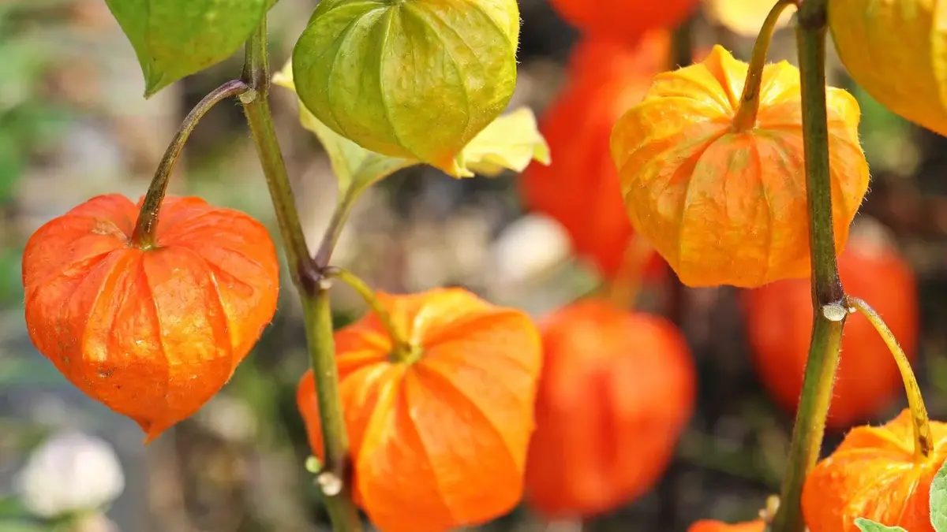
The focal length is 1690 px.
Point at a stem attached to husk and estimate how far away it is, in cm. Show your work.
Location: (172, 159)
Opposite edges: (131, 243), (227, 81)
Size in pixels = √((227 − 131)² + (243 − 81)²) = 188 px
Actual size ≈ 4.0 cm
Depth = focal length × actual size / size in pixels = 1690 × 4.0 / 188 = 36.0 cm
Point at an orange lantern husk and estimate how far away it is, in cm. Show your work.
Location: (150, 302)
Opposite edges: (27, 310), (276, 296)
Size in pixels = √((276 − 27)² + (310 − 296)²) = 249 px
Actual size ≈ 5.2 cm
Depth = focal length × actual size / size in pixels = 1690 × 5.2 / 249 = 35.3 cm
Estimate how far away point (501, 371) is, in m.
0.406
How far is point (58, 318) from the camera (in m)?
0.350
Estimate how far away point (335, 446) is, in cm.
39.7
